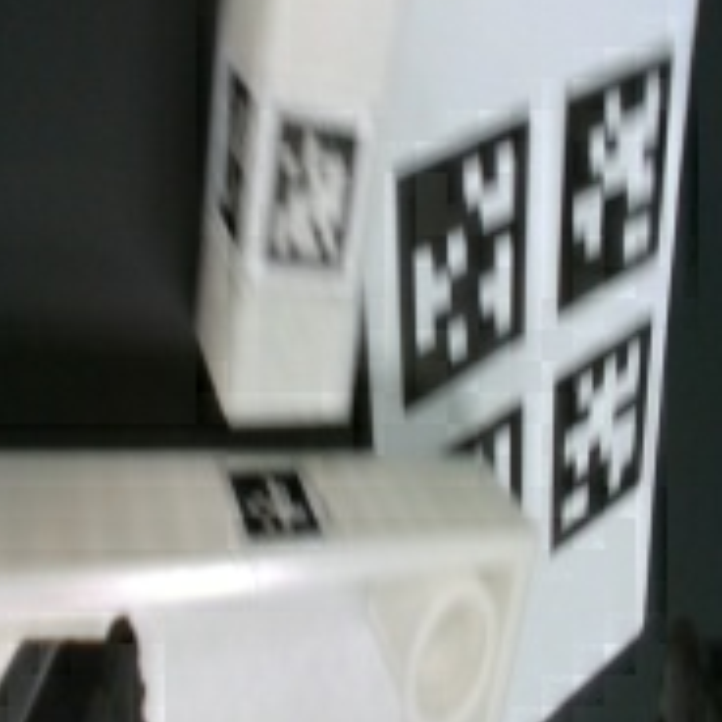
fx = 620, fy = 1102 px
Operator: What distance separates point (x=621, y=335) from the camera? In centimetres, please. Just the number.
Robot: 24.5
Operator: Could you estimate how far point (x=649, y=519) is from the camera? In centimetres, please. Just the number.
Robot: 28.4
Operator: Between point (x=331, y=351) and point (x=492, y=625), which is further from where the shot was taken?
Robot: point (x=492, y=625)
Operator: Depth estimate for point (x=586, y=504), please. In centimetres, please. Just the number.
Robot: 26.0
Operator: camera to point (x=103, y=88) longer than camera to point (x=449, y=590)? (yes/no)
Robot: no
